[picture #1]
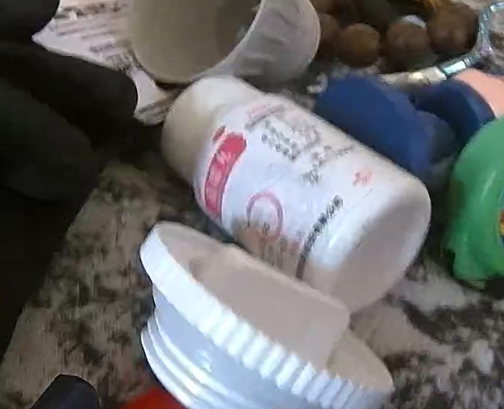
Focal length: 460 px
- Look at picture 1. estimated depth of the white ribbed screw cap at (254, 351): 76 millimeters
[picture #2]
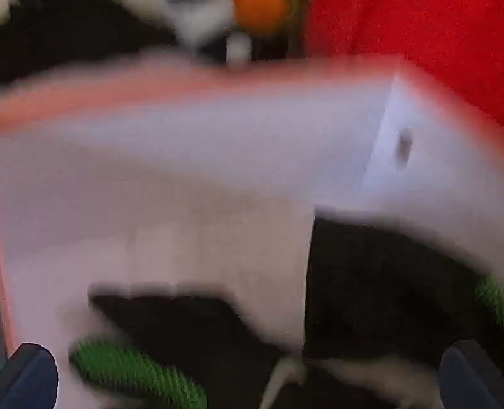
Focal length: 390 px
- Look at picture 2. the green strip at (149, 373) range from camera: 229 millimeters
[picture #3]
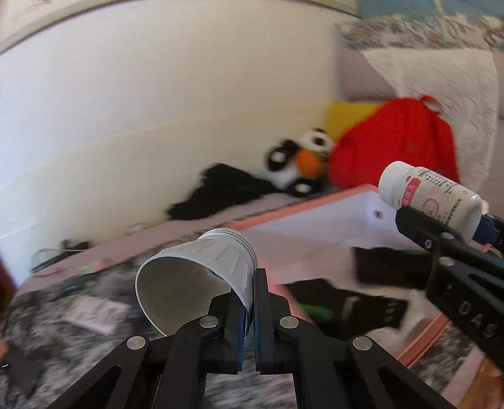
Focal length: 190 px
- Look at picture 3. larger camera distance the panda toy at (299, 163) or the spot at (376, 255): the panda toy at (299, 163)
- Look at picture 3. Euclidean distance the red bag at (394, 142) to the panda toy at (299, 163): 334 millimeters
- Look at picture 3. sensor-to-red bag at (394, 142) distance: 536 millimeters
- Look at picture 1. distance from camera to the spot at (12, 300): 107 millimeters
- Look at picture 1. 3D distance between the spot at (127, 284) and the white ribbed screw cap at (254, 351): 57 millimeters
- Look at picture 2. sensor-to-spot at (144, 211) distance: 316 millimeters
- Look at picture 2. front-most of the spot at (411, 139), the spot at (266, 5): the spot at (411, 139)
